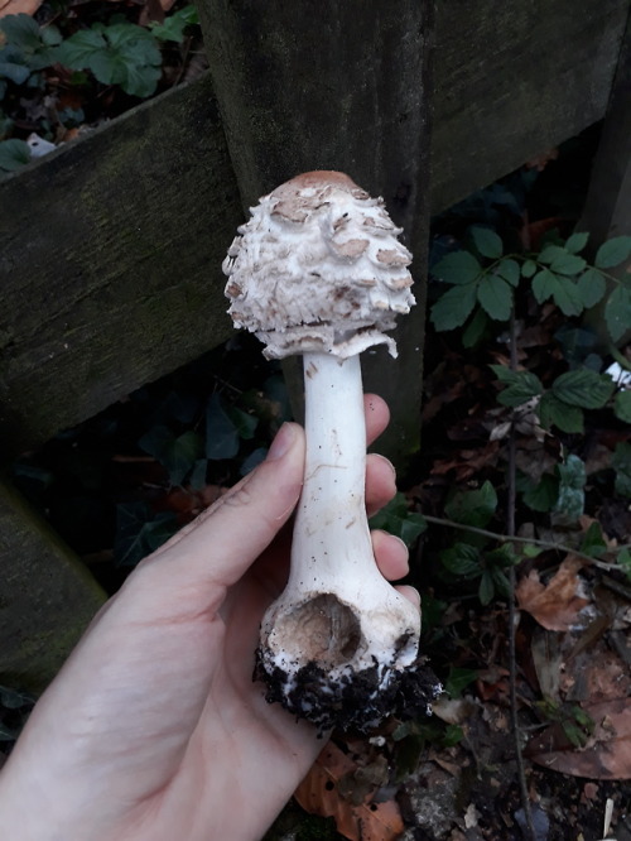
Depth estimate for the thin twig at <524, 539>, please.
Approx. 0.37 metres.

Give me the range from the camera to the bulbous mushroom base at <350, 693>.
Approx. 0.31 metres.

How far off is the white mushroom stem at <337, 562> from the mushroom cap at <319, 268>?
Approx. 0.10 metres.

